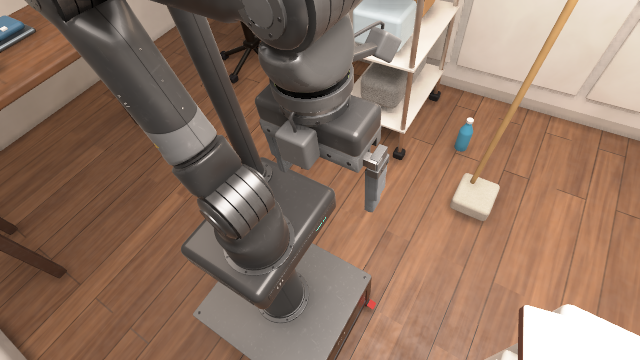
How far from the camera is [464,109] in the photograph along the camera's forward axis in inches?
83.25

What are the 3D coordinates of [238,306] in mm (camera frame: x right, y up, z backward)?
(-299, -464, -1246)

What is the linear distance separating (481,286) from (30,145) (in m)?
2.89

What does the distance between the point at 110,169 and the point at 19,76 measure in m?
0.92

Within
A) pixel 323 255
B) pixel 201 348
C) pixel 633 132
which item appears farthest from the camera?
pixel 633 132

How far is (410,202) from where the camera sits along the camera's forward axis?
1770mm

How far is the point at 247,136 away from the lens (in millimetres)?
784

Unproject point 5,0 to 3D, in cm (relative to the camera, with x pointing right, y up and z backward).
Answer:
(-188.9, 107.8, -204.0)

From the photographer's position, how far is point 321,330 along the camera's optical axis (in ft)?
3.84

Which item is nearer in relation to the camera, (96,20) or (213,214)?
(96,20)

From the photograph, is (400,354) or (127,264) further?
(127,264)

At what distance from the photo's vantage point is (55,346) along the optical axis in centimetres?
152.1

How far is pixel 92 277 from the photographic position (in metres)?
1.70

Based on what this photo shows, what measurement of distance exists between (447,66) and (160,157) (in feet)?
6.22

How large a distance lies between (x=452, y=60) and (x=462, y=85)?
0.19m

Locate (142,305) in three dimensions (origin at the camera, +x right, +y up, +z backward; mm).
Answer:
(-832, -588, -1591)

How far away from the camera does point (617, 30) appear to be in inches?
60.41

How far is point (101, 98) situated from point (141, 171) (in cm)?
90.4

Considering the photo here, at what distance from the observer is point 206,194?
1.974ft

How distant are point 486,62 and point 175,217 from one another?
77.61 inches

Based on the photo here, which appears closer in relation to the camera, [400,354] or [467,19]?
[400,354]

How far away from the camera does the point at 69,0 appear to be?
0.41 metres

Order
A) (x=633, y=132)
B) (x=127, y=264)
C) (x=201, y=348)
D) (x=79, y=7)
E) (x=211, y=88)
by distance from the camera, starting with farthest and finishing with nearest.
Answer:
(x=633, y=132), (x=127, y=264), (x=201, y=348), (x=211, y=88), (x=79, y=7)
